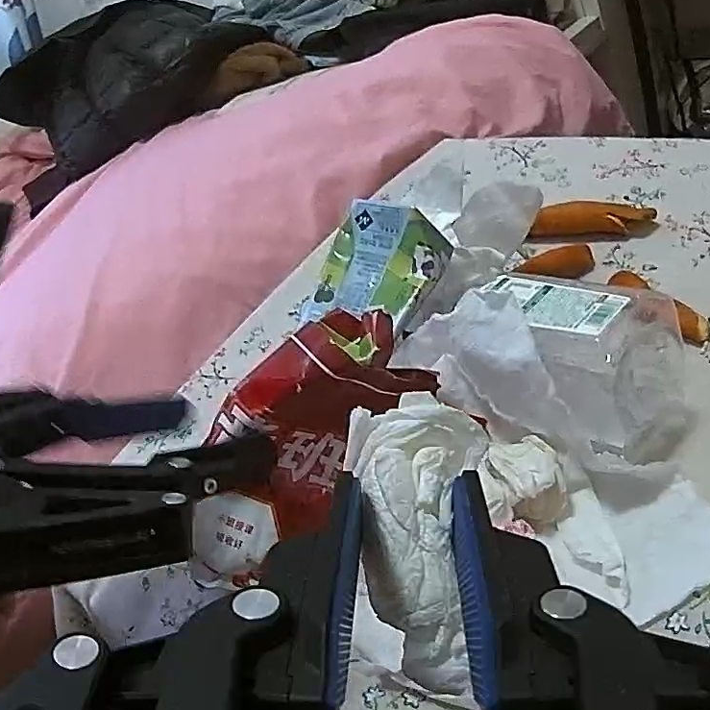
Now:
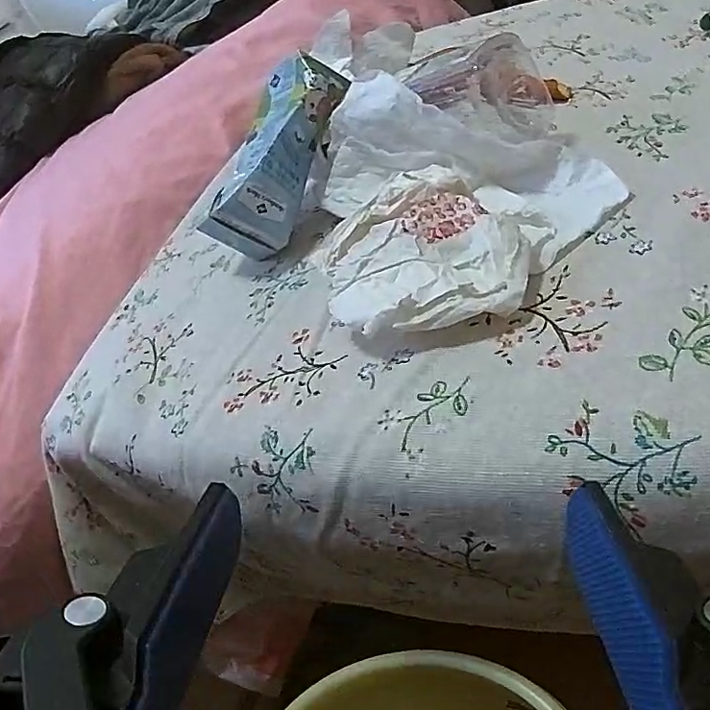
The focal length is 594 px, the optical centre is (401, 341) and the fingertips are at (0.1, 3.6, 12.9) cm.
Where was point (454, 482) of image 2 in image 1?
out of view
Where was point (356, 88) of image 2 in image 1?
[472, 307]
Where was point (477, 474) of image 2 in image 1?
out of view
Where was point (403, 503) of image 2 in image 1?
out of view
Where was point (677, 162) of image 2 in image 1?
out of view
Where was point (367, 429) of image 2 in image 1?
out of view
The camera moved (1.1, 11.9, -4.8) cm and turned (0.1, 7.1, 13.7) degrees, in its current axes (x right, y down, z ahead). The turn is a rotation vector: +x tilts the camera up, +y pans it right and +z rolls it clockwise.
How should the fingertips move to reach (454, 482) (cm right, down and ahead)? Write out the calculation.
Match in image 1: out of view, so can't triangulate
Depth by eye ~ 18.6 cm
Right of the camera = (x - centre x) * depth / focal length = (454 - 401) * 18.6 / 594 = 1.7 cm
Down from the camera = (y - centre y) * depth / focal length = (482 - 341) * 18.6 / 594 = 4.4 cm
From the fingertips = (right, down, depth) - fingertips = (1.7, 4.4, 18.6) - (0.1, 3.6, 12.9) = (1.6, 0.8, 5.7) cm
Would the fingertips close on that exact spot? no
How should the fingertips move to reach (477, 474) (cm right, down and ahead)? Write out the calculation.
Match in image 1: out of view, so can't triangulate
Depth by eye ~ 18.3 cm
Right of the camera = (x - centre x) * depth / focal length = (477 - 401) * 18.3 / 594 = 2.3 cm
Down from the camera = (y - centre y) * depth / focal length = (474 - 341) * 18.3 / 594 = 4.1 cm
From the fingertips = (right, down, depth) - fingertips = (2.3, 4.1, 18.3) - (0.1, 3.6, 12.9) = (2.2, 0.5, 5.4) cm
Would the fingertips close on that exact spot? no
